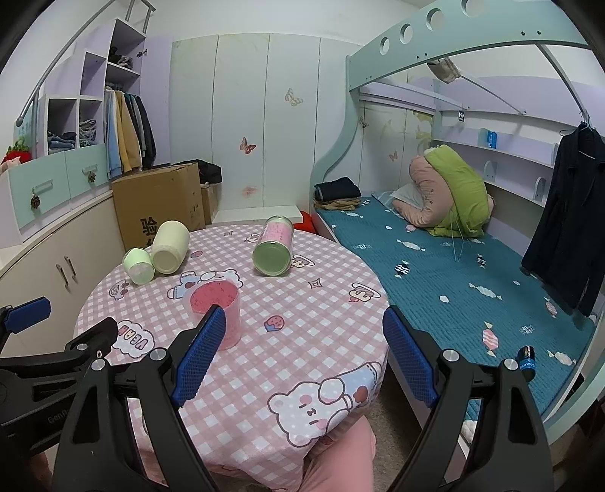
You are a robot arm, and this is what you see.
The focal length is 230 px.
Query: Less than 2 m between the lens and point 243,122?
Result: yes
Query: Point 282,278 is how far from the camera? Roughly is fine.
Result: 0.4 m
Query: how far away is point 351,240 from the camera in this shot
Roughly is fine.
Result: 1.2 m
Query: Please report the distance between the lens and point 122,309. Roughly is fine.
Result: 0.3 m
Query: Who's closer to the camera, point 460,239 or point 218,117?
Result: point 460,239
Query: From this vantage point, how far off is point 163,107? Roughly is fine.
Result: 1.3 m
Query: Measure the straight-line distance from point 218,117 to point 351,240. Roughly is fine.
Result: 1.3 m
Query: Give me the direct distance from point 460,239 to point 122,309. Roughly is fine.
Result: 1.6 m
